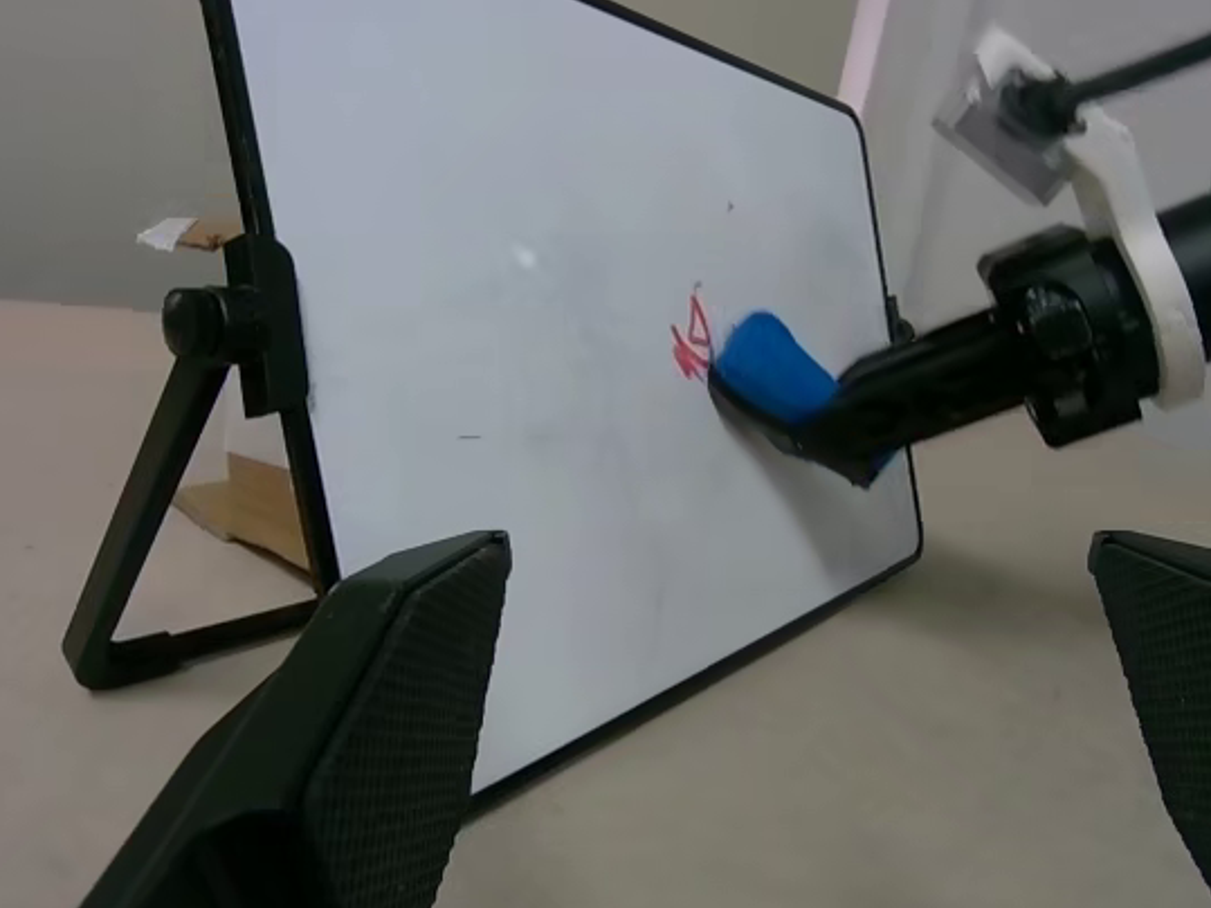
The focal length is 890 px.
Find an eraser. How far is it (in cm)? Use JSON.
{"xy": [769, 369], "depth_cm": 27.5}
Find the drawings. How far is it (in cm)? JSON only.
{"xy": [690, 342], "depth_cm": 26.6}
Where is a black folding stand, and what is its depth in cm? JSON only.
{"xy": [158, 452], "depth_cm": 17.5}
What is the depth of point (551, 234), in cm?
22.4
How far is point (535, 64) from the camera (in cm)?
22.5
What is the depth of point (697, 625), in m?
0.257
